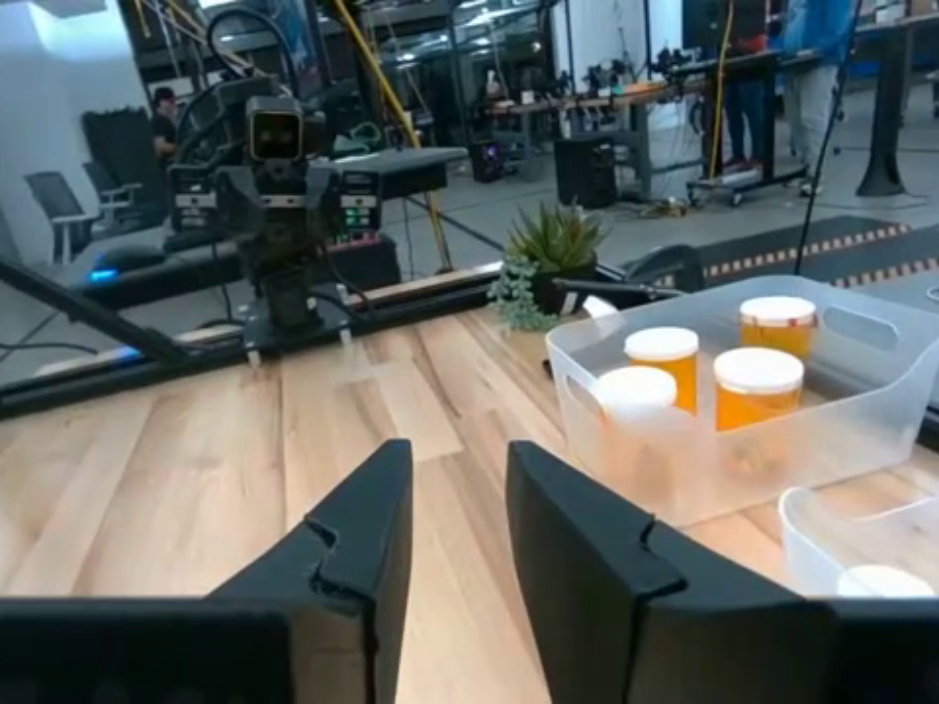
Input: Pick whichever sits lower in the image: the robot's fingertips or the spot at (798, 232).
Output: The robot's fingertips
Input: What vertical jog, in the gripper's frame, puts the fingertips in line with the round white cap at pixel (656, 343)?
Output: Down: 8.2 cm
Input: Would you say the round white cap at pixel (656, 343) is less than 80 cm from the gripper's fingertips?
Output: Yes
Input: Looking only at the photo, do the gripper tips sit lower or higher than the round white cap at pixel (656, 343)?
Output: Lower
